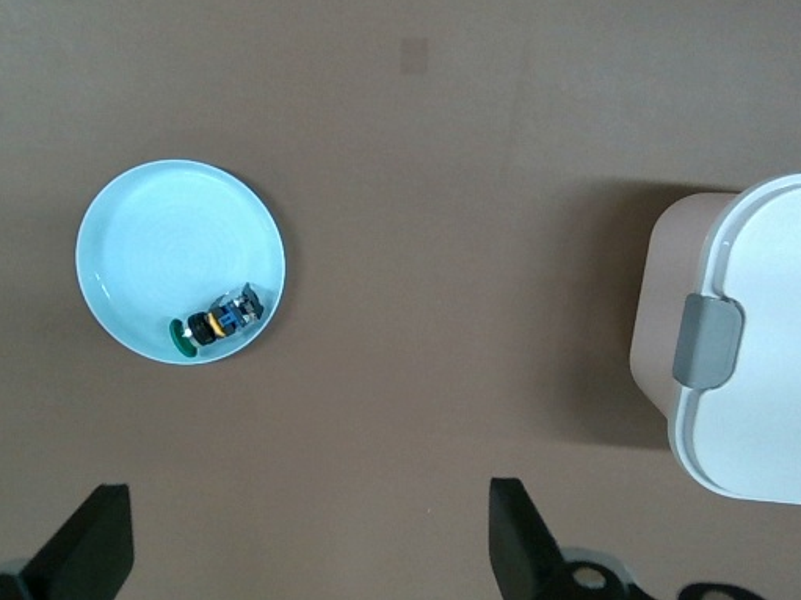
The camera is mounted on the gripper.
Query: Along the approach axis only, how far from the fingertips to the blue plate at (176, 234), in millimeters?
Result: 384 millimeters
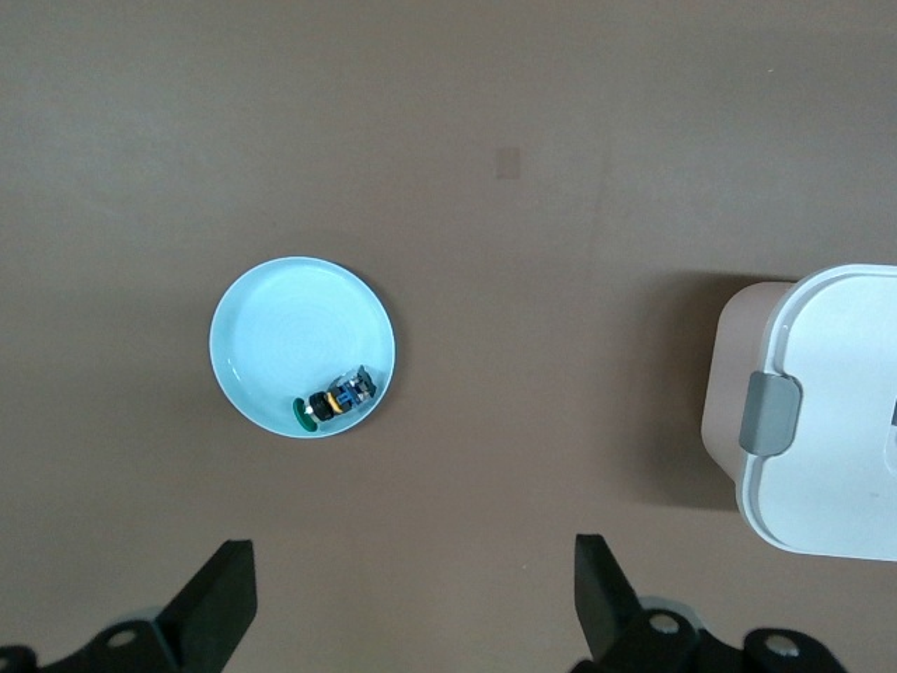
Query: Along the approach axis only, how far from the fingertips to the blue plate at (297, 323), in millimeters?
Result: 389 millimeters
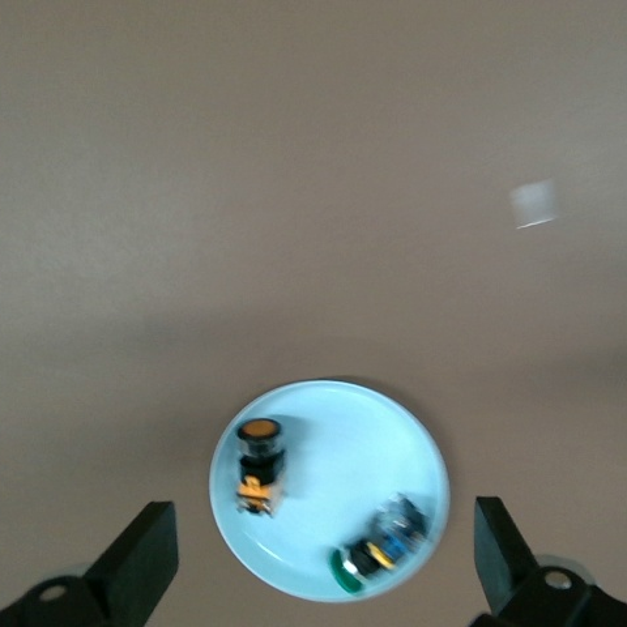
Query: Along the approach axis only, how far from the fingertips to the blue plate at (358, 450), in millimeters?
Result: 232 millimeters
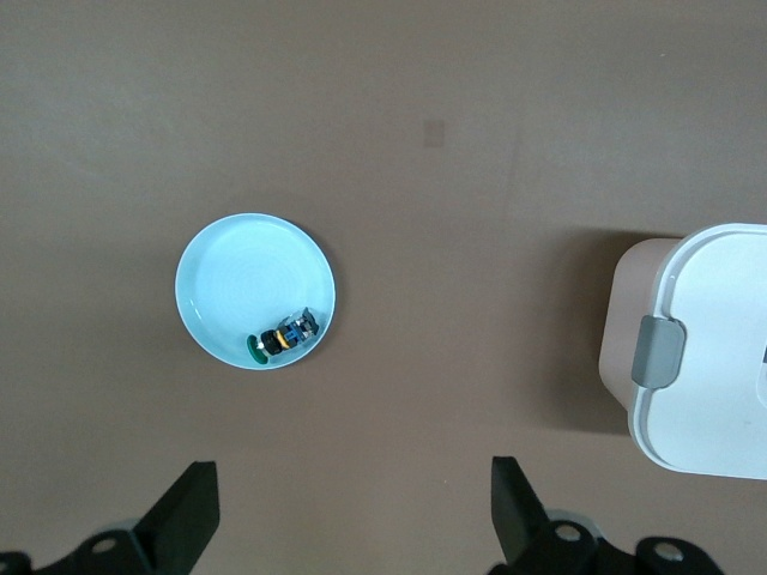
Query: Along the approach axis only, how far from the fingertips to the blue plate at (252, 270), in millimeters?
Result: 384 millimeters
